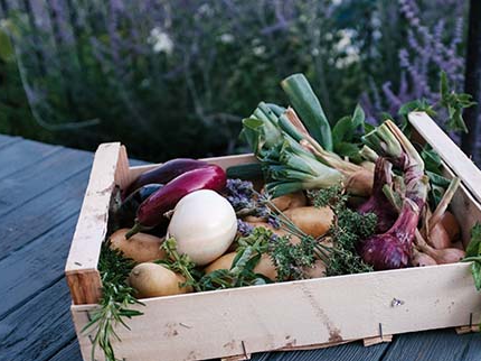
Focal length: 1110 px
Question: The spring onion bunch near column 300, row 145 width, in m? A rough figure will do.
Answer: 0.1 m.

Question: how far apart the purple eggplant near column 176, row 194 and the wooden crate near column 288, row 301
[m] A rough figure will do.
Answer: 0.2 m.

